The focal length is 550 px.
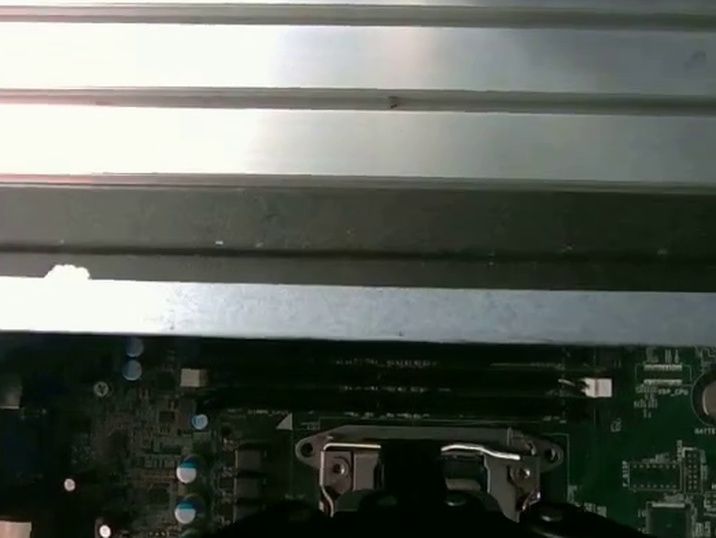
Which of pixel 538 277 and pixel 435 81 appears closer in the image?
pixel 538 277

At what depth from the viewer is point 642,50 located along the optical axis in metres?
0.237

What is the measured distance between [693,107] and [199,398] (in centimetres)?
24.4

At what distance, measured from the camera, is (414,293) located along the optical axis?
0.217ft

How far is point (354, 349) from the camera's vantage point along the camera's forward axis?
0.699 feet

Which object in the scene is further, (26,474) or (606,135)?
(606,135)

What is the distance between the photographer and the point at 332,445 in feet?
0.687

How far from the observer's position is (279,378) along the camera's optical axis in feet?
0.701

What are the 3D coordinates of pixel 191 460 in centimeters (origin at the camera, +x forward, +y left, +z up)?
(21.1, 6.4, -7.3)

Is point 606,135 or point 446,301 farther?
point 606,135

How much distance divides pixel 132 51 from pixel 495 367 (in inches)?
8.36

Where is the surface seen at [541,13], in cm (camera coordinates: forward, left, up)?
(24.1, -8.3, 11.7)

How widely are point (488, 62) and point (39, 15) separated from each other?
0.210 meters

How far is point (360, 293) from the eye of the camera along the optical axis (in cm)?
6.6

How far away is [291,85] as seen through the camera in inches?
9.62

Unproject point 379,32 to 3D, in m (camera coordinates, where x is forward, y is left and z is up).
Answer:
(0.244, -0.010, 0.107)

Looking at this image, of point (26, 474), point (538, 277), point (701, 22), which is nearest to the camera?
point (538, 277)

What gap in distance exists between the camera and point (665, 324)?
2.55 inches

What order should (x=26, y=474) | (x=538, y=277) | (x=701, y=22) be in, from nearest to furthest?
(x=538, y=277) < (x=26, y=474) < (x=701, y=22)

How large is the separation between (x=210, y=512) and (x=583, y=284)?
194 millimetres

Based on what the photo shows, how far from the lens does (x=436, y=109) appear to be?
24.8 centimetres

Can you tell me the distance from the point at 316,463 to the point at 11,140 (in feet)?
0.649

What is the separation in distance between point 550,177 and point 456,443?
0.396 ft
